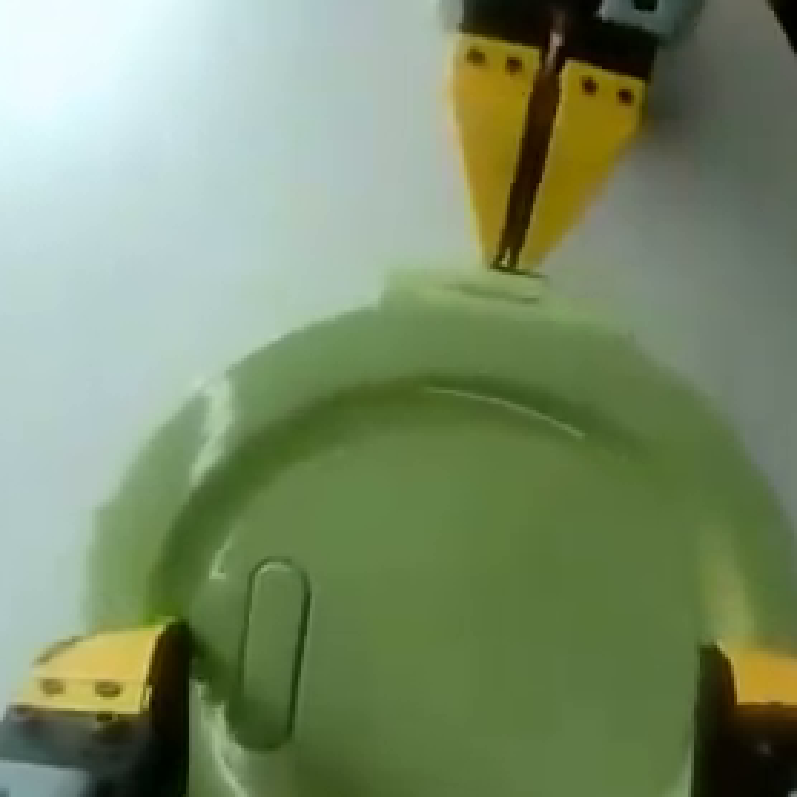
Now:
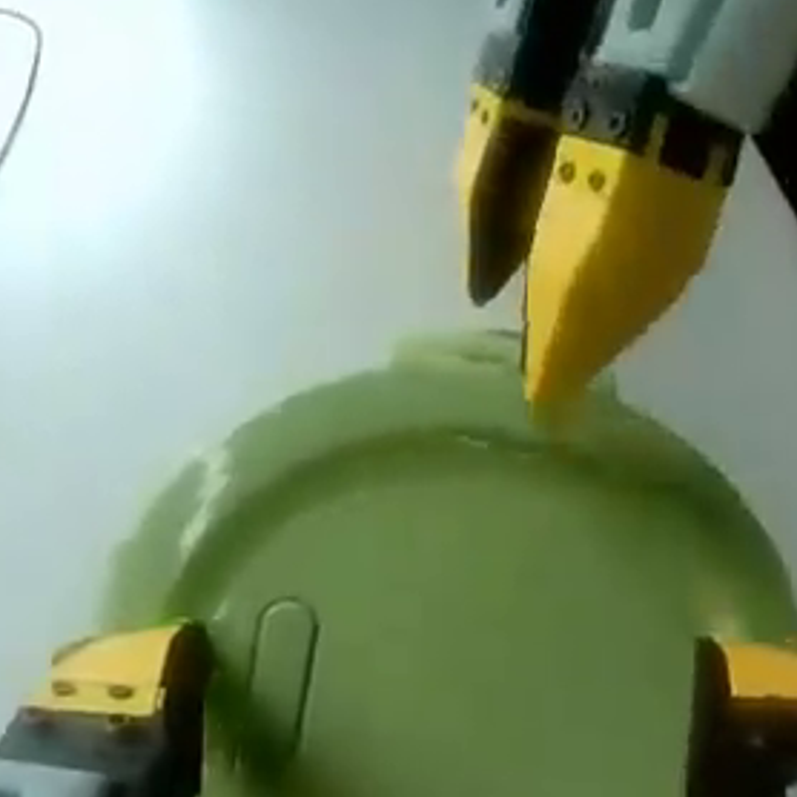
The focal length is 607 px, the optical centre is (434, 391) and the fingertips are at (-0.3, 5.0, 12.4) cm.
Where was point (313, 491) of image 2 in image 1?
[310, 439]
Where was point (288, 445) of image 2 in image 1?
[281, 391]
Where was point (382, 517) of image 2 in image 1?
[377, 467]
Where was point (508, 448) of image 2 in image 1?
[506, 398]
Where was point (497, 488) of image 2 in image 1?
[495, 438]
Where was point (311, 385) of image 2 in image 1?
[304, 322]
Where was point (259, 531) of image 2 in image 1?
[252, 486]
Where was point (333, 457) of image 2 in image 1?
[327, 405]
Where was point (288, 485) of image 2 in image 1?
[284, 433]
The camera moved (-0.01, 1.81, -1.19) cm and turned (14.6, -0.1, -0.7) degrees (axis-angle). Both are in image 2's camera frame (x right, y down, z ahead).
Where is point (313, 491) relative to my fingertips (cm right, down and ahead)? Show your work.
Match in image 1: (310, 439)
Lens distortion: small
Without the rotation = (310, 439) rotated by (-14.6, 0.1, 0.7) degrees = (303, 600)
Shift in y = 600 - 491 = 109 px
Pixels from centre = 600 - 391 = 209 px
Depth = (focal length · move down - pixels from centre · move ahead) / shift = (607 · 1.81 - 209 · (-1.19)) / 109 = (1098.67 - (-248.71)) / 109 = 1347.38 / 109 = 12.4 cm
Right of the camera = (x - centre x) · depth / focal length = (313 - 434) · 12.4 / 607 = -2.5 cm
Down from the camera = (y - centre y) · depth / focal length = (491 - 391) · 12.4 / 607 = 2.0 cm
From the fingertips = (right, down, depth) - fingertips = (-2.5, 2.0, 12.4) - (-0.3, 5.0, 12.4) = (-2.2, -3.0, 0.0) cm
Between the fingers? no
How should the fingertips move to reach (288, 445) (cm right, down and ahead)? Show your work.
Match in image 1: (281, 391)
Lens distortion: small
Without the rotation = (281, 391) rotated by (-14.6, 0.1, 0.7) degrees = (276, 547)
Shift in y = 547 - 445 = 102 px
Pixels from centre = 547 - 391 = 156 px
Depth = (focal length · move down - pixels from centre · move ahead) / shift = (607 · 1.81 - 156 · (-1.19)) / 102 = (1098.67 - (-185.64)) / 102 = 1284.31 / 102 = 12.6 cm
Right of the camera = (x - centre x) · depth / focal length = (288 - 434) · 12.6 / 607 = -3.0 cm
Down from the camera = (y - centre y) · depth / focal length = (445 - 391) · 12.6 / 607 = 1.1 cm
From the fingertips = (right, down, depth) - fingertips = (-3.0, 1.1, 12.6) - (-0.3, 5.0, 12.4) = (-2.7, -3.9, 0.2) cm
Between the fingers? no
